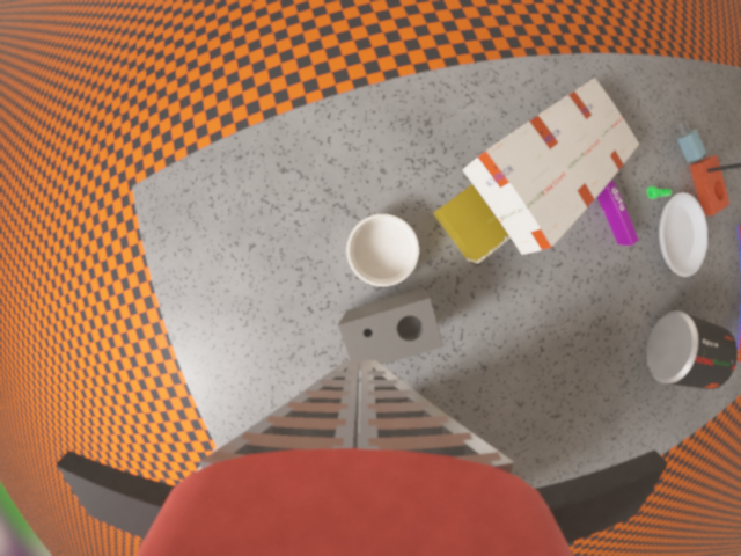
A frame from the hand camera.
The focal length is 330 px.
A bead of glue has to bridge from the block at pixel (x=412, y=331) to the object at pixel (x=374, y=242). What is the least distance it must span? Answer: roughly 1.2 cm
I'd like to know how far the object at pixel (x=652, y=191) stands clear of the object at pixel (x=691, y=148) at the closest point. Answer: roughly 5.9 cm
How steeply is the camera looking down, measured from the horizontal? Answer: roughly 83°
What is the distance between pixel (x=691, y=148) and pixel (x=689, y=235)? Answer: roughly 9.8 cm
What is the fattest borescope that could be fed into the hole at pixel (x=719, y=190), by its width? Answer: roughly 2.4 cm
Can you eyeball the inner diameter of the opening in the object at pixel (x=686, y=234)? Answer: roughly 8.4 cm
